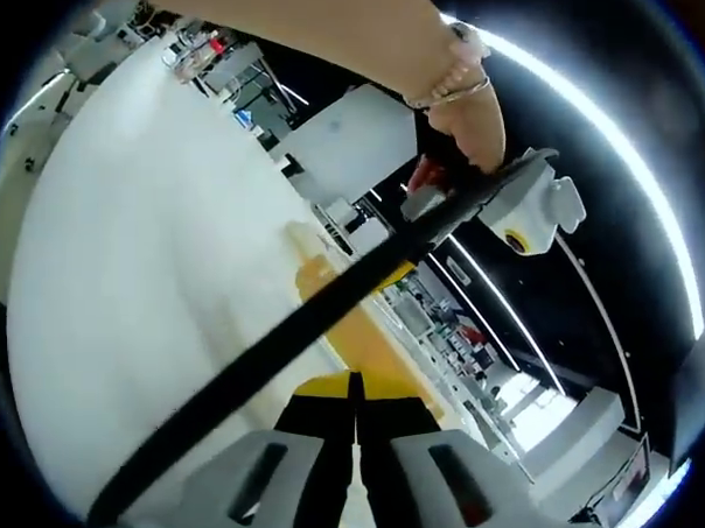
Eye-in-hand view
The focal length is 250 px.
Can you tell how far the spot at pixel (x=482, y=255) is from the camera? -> About 425.4 cm.
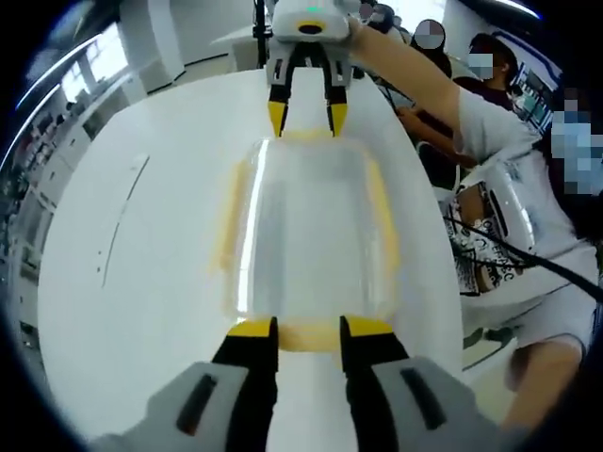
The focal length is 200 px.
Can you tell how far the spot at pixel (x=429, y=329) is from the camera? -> About 18.7 cm.
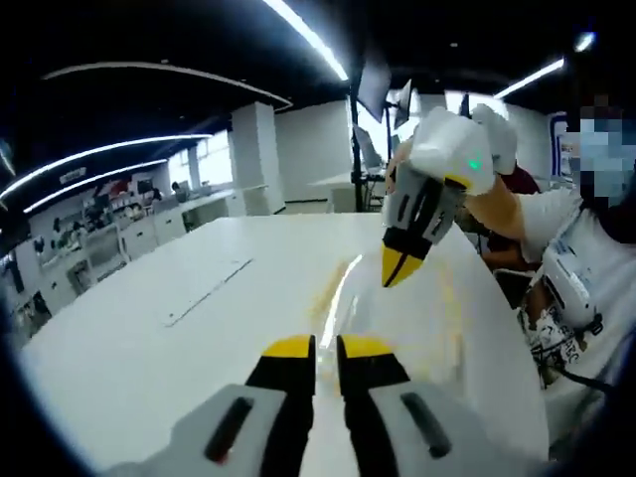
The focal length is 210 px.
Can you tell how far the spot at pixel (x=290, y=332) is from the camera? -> About 27.9 cm.
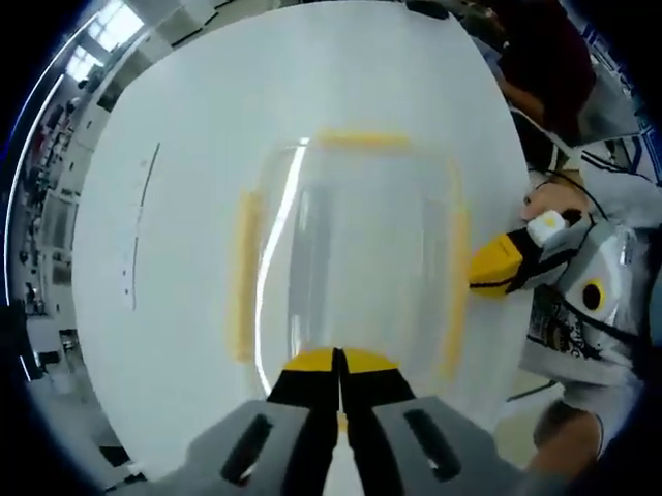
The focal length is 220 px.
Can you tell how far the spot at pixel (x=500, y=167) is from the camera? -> About 19.0 cm.
